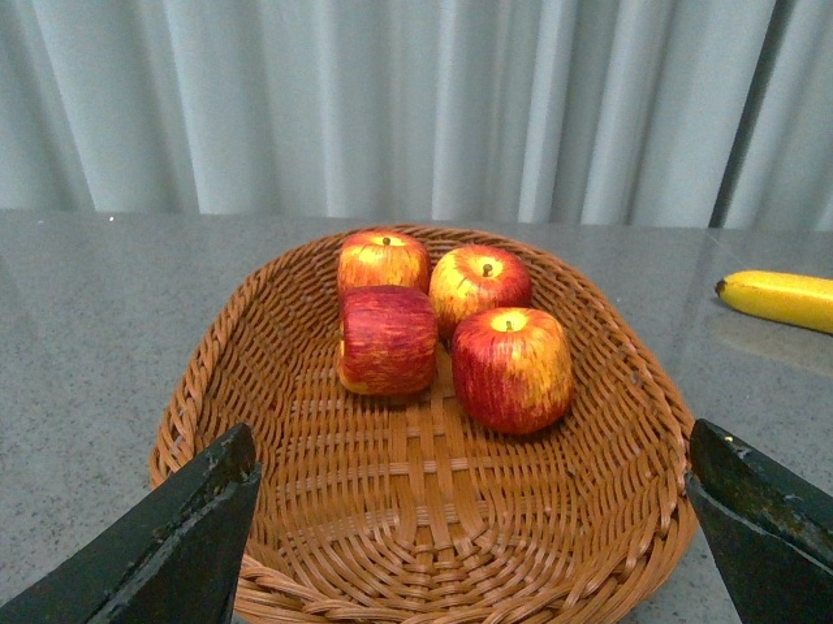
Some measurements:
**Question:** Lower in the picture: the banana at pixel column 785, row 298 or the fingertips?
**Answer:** the fingertips

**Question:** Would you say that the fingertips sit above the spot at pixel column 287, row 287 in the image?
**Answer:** nope

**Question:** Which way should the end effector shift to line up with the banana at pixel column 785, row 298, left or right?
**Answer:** right

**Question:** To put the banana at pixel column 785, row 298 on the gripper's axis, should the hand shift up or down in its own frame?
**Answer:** down

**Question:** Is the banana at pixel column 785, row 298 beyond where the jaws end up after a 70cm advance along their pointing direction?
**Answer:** nope

